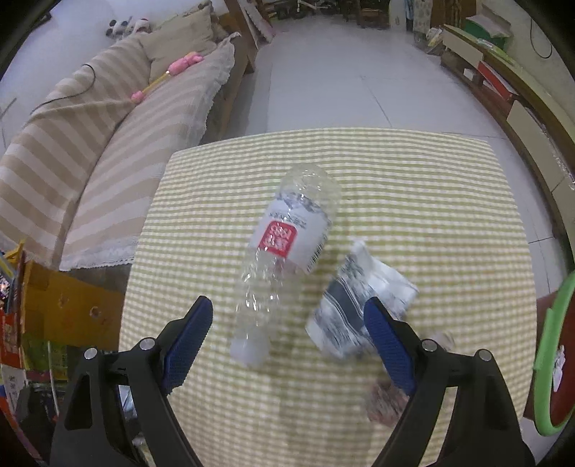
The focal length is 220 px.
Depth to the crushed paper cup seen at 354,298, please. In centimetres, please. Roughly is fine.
About 15cm
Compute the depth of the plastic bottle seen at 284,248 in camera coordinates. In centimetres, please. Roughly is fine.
About 15cm
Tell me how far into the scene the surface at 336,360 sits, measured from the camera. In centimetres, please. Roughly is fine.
About 17cm
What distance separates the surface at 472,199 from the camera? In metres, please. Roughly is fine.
About 0.19m
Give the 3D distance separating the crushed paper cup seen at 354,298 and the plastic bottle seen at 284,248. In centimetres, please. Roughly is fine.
About 6cm
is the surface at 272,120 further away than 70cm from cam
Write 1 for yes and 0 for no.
1
